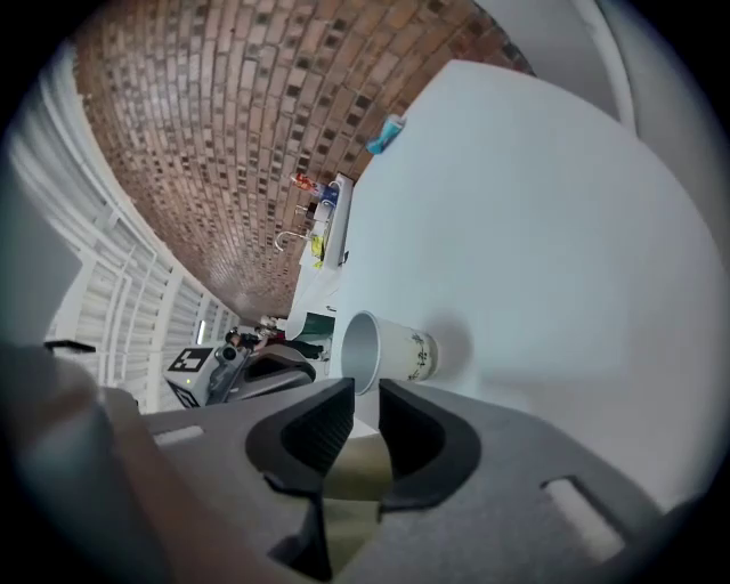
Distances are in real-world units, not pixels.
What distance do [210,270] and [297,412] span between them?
2.798 metres

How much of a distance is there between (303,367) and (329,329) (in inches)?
97.61

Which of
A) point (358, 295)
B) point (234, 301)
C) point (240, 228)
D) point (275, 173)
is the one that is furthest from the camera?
point (234, 301)

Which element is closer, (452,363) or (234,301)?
(452,363)

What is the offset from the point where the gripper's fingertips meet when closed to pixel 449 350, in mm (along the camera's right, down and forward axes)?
(97, 9, 62)

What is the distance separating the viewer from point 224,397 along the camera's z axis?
149mm

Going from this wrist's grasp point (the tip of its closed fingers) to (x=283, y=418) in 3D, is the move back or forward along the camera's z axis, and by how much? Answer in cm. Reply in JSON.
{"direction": "back", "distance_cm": 5.0}

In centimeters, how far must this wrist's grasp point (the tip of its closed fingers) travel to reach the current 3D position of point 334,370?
34.6

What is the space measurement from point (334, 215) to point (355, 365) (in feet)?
2.099

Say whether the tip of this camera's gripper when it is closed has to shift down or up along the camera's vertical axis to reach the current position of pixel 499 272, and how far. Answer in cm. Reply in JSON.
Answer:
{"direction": "up", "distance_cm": 7.3}

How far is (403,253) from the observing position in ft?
0.925

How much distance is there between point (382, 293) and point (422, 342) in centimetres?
15.4

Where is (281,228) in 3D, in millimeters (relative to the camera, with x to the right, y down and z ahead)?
(-597, -457, 1117)

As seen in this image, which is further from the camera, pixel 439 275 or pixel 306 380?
pixel 439 275

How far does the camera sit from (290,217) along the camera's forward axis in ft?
3.313

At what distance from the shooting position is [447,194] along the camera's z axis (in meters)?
0.213

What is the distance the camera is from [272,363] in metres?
0.199

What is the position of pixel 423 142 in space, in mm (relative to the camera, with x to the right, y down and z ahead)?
(123, -318, 286)

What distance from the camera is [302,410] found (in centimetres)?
6.5

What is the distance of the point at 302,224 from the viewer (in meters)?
1.074

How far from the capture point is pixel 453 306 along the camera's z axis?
178 mm

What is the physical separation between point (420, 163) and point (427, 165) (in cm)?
3.2

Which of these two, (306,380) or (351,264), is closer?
(306,380)

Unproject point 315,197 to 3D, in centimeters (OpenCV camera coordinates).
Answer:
(-27.4, -52.2, 86.1)

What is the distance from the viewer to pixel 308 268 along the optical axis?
4.579 ft

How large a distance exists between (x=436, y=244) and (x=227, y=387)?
32.2 centimetres

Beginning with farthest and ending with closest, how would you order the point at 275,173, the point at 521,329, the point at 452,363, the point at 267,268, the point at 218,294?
the point at 218,294 > the point at 267,268 > the point at 275,173 > the point at 452,363 > the point at 521,329
